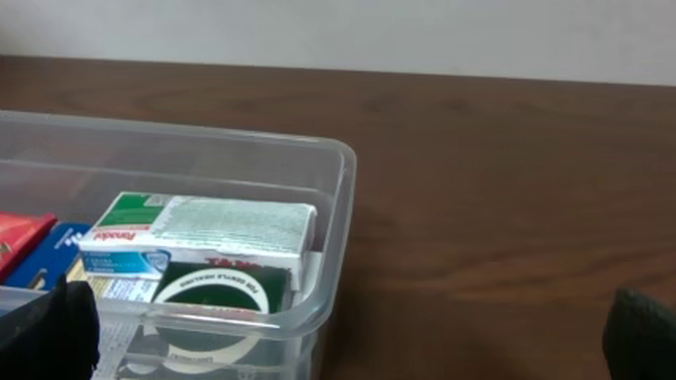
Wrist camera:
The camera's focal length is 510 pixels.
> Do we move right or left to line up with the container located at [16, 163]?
left
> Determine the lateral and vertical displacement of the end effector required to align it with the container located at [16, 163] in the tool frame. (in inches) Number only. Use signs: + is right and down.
-8.2, 2.8
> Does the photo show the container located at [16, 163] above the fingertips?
yes
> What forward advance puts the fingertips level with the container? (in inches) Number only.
8.1
